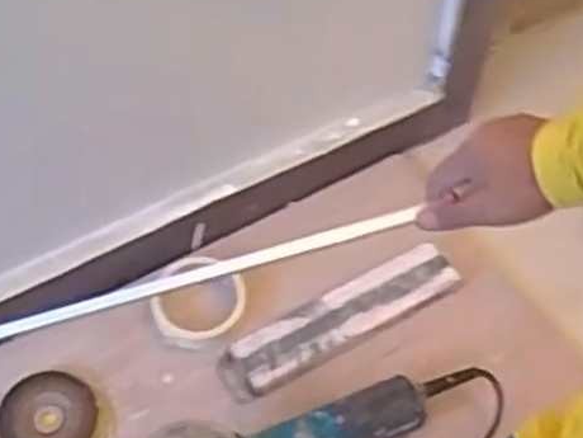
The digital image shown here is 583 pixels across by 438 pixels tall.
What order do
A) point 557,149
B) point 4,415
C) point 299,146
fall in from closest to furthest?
1. point 557,149
2. point 4,415
3. point 299,146

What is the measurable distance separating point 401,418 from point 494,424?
113 millimetres

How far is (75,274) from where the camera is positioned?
93.0 cm

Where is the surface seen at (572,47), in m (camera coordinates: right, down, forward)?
(0.366, -0.223, 1.260)

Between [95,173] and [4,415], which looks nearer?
[4,415]

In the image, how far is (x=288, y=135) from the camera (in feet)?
3.604

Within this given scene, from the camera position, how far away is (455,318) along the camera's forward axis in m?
0.995

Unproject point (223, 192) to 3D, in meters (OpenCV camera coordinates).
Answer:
(-0.070, -0.027, 0.973)

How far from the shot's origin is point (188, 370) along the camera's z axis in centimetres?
94.2

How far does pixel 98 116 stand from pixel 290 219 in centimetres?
24.0

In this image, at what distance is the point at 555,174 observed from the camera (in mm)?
653

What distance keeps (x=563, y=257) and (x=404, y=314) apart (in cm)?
18.9

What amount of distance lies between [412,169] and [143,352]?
38.5 centimetres

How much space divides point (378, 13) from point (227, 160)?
0.789ft

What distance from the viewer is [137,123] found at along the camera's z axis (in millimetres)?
1052

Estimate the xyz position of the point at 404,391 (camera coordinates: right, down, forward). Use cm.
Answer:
(10.5, 16.1, 88.3)

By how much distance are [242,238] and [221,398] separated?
18.9cm

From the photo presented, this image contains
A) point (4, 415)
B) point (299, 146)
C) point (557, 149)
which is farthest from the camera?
point (299, 146)

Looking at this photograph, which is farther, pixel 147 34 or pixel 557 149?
pixel 147 34

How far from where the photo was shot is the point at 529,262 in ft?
3.355

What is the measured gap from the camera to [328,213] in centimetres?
106.5

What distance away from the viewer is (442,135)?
112.6cm
